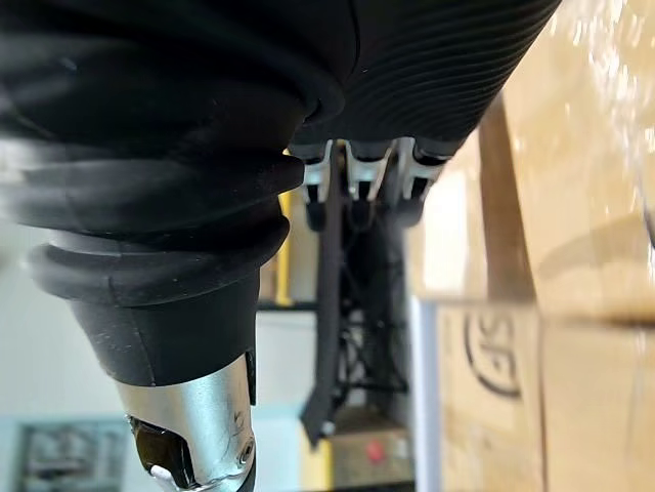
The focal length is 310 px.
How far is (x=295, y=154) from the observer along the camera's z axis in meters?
0.130

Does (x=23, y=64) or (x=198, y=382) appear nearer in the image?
(x=23, y=64)

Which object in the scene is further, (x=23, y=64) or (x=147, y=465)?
(x=147, y=465)

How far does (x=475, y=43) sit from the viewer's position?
0.197 feet

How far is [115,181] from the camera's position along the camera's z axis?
0.150 feet

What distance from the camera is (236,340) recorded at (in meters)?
0.081

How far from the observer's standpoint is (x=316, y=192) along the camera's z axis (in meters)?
0.155

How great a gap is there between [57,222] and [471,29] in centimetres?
7.8

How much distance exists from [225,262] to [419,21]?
0.055 metres

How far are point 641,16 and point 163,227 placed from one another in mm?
215

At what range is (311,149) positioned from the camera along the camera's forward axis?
13.0 centimetres

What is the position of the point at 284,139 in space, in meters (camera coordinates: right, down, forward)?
(-0.007, -0.024, 0.063)

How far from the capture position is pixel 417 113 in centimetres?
8.4

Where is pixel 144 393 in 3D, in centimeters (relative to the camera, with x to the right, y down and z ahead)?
(-4.3, 3.3, 7.6)

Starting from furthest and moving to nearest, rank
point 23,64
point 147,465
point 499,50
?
point 147,465 → point 499,50 → point 23,64

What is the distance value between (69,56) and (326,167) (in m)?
0.119

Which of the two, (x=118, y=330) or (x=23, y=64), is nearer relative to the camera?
(x=23, y=64)

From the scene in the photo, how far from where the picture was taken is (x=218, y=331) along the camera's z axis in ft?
0.246

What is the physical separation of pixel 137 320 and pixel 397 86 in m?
0.076

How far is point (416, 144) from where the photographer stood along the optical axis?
0.386 feet

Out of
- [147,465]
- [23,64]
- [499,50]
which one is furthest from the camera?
[147,465]

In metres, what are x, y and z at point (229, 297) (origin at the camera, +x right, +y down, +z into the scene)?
(-0.021, 0.009, 0.072)

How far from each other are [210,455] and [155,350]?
1.74 inches
